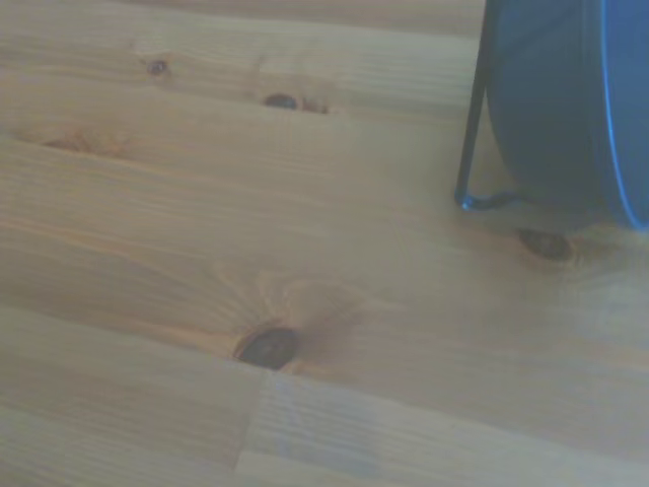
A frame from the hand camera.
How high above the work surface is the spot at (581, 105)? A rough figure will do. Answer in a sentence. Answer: Relative to the work surface, the height of the spot at (581, 105) is 99 mm.
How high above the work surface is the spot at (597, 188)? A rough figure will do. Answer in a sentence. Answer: Measured up from the work surface, the spot at (597, 188) is at 71 mm.
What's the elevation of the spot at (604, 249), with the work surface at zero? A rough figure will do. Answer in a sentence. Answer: Relative to the work surface, the height of the spot at (604, 249) is 0 mm.
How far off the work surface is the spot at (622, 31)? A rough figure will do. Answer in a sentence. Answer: Measured up from the work surface, the spot at (622, 31) is at 37 mm.
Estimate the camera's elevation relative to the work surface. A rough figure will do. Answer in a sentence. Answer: The camera is 287 mm above the work surface.
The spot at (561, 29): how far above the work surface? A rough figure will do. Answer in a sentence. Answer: Relative to the work surface, the height of the spot at (561, 29) is 108 mm.
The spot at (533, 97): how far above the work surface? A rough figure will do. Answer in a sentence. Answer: Relative to the work surface, the height of the spot at (533, 97) is 90 mm.
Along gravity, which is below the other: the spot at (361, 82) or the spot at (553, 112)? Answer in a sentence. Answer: Of the spot at (361, 82) and the spot at (553, 112), the spot at (361, 82) is lower.
